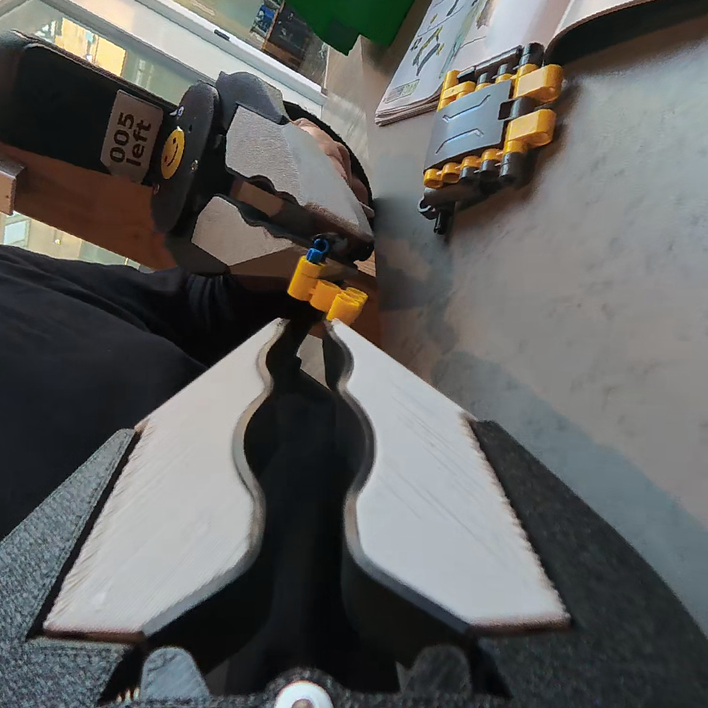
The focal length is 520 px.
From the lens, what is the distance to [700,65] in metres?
0.136

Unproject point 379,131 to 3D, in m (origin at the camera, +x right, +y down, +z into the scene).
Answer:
(0.014, -0.147, 0.360)

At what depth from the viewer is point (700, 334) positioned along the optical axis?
0.108 metres

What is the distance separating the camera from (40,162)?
79.5 centimetres

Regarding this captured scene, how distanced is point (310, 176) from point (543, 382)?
0.110 meters

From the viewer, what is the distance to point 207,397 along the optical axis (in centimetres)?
10.1

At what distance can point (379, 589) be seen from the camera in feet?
0.224

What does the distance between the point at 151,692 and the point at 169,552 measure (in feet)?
0.061

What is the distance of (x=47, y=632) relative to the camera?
5.8 cm

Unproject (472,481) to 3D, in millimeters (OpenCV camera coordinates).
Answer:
(18, 21, 86)

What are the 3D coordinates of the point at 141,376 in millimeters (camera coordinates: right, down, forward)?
(-142, 16, 332)

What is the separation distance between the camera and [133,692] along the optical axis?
5.6 centimetres

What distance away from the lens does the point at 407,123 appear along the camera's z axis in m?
0.317

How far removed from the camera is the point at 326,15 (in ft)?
1.301
